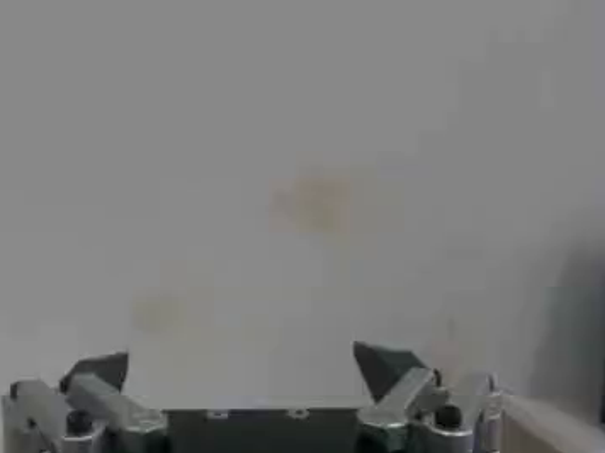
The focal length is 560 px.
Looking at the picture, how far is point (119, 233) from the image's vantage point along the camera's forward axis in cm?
62.1

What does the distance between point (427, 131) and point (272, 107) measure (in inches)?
7.64

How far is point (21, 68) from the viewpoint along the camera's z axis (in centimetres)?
58.5

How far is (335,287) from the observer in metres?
0.688

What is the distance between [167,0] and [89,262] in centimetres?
31.5

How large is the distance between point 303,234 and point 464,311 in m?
0.231

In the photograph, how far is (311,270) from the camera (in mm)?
680

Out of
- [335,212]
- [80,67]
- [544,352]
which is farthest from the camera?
[544,352]

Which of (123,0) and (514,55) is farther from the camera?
(514,55)

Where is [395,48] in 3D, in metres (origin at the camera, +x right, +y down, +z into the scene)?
(0.108, -0.215, 0.692)

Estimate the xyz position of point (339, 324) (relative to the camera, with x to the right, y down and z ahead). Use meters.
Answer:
(0.042, 0.120, 0.692)

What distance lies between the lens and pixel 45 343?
60.6cm

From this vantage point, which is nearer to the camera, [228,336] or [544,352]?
[228,336]

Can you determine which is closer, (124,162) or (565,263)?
(124,162)

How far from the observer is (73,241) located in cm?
60.9

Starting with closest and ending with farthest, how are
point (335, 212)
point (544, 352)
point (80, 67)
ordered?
point (80, 67) → point (335, 212) → point (544, 352)

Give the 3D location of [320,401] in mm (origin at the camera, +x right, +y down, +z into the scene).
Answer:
(19, 215, 691)

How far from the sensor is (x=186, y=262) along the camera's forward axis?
0.642 meters

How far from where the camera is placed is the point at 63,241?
60.6cm

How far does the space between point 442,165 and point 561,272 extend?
215mm

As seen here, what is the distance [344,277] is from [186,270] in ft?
0.630

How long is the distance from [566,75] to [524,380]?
392 millimetres

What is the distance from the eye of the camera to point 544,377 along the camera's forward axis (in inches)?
30.21
